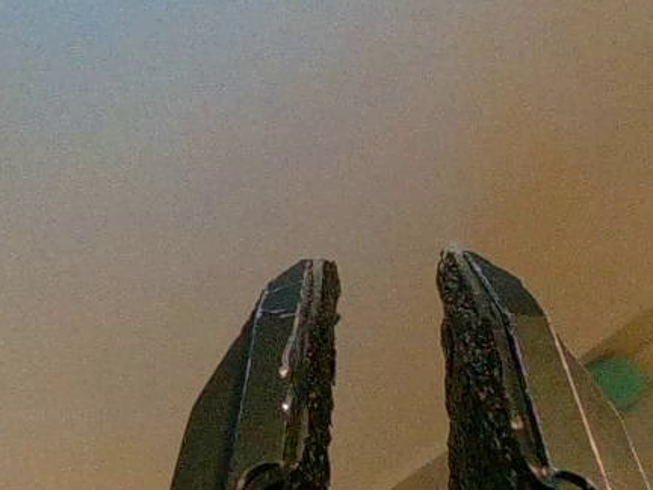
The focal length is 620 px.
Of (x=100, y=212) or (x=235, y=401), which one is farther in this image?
(x=100, y=212)

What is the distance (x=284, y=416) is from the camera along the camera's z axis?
7.4 cm

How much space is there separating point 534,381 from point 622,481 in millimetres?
14

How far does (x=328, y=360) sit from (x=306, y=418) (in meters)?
0.020

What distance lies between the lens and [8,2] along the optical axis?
30.4 cm

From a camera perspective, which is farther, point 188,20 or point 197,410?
point 188,20

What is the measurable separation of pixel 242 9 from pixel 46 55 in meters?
0.111

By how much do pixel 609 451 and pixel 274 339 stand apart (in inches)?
1.67

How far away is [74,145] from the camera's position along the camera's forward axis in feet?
1.152

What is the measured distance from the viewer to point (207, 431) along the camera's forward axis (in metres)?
0.073

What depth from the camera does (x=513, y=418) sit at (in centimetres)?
7.3

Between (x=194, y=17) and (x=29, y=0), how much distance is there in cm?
8.6

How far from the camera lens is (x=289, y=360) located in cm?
8.2

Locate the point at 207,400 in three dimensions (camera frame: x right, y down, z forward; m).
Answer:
(-0.015, 0.019, 0.078)

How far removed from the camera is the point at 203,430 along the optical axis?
7.4 cm

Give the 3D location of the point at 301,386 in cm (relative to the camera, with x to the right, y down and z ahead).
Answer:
(-0.3, 1.8, 8.0)

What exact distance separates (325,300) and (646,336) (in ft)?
2.839

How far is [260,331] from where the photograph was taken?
0.283 ft

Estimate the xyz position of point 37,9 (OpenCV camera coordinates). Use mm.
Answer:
(-151, -122, 310)

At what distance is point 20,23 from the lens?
31.0 cm
